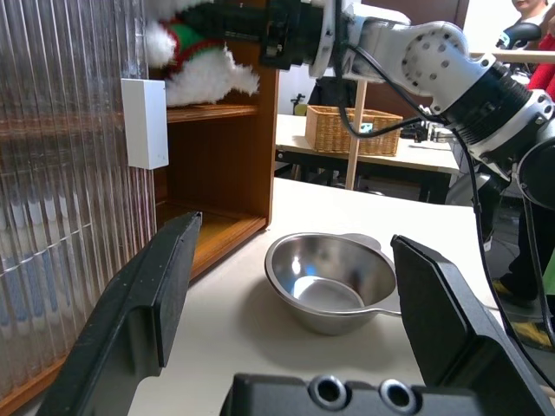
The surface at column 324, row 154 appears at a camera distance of 1.086 m.
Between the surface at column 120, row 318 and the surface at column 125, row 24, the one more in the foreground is the surface at column 120, row 318.
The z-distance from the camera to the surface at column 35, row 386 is 0.191 m.
